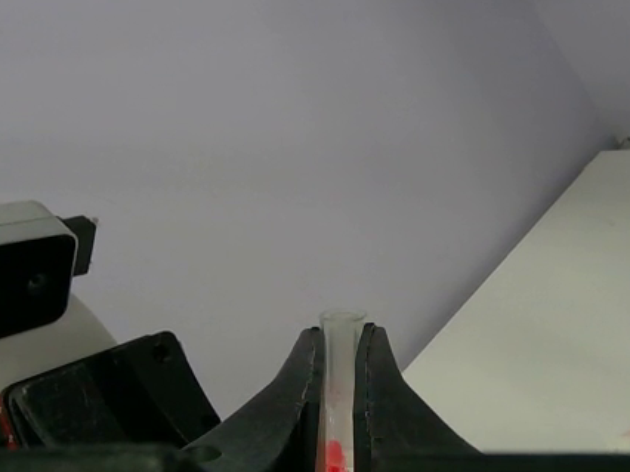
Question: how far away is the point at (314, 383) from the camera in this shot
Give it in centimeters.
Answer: Around 10.4 centimeters.

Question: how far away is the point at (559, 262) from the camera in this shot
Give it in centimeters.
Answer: Around 66.2 centimeters.

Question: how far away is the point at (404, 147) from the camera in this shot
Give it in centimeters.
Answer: Around 73.3 centimeters.

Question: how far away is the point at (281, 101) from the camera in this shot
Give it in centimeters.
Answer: Around 69.0 centimeters.

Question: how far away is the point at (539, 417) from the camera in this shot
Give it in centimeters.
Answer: Around 50.5 centimeters.

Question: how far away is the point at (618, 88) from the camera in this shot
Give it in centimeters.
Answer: Around 74.1 centimeters.

